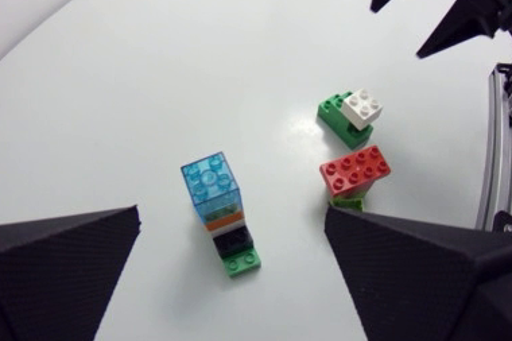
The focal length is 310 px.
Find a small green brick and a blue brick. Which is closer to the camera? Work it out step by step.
Small green brick: pixel (245, 260), depth ≈ 25.2 cm
Blue brick: pixel (212, 185), depth ≈ 19.6 cm
Comparison: 19.6 < 25.2
Closer: blue brick
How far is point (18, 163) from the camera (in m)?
0.364
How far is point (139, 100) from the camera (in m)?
0.403
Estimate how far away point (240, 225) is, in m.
0.249
